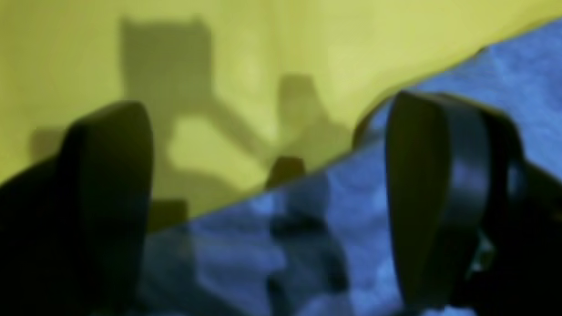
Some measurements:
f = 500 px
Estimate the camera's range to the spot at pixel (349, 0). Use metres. 0.224 m.
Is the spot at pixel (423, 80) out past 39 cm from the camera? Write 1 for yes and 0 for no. 0
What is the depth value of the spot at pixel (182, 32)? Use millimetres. 218 mm.
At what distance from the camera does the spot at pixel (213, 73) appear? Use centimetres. The spot at pixel (213, 73) sits about 21.6 cm away.
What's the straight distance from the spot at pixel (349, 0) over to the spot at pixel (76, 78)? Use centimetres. Estimated: 12.4 cm.
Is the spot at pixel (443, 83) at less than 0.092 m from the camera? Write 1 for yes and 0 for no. 0
